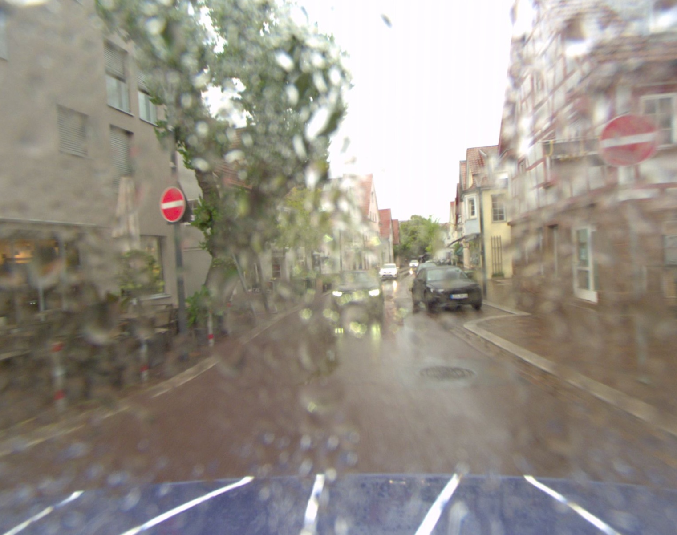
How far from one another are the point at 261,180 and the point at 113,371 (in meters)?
9.28

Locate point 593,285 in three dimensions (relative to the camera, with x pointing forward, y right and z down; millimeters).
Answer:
(11011, 6713, 483)

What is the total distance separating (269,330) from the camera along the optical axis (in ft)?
36.5

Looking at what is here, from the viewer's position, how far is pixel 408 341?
916 centimetres

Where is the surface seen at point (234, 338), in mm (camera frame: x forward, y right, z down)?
(9774, -2567, 1751)

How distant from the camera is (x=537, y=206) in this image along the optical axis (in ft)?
48.4

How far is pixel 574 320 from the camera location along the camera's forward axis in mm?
10237

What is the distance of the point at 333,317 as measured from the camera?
13.7 m

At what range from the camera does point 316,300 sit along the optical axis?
66.5 ft

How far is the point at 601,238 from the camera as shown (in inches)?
403

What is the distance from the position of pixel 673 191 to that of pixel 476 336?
5571 millimetres

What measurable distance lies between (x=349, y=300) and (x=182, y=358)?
24.4 feet

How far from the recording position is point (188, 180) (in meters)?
22.3

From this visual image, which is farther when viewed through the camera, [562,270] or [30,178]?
[562,270]

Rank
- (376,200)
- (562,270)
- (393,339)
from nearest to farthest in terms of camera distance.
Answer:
1. (393,339)
2. (562,270)
3. (376,200)

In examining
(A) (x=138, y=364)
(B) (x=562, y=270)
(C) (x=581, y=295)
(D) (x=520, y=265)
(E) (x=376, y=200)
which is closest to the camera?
(A) (x=138, y=364)

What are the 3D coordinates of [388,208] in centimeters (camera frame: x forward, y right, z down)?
(7615, 922, -1097)

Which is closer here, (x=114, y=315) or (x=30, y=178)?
(x=114, y=315)

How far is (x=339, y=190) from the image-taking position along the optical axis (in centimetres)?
4741

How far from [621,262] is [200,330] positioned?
376 inches

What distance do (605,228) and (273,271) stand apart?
64.2 ft

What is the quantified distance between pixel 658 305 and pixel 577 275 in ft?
8.77

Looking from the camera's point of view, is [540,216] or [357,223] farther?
[357,223]
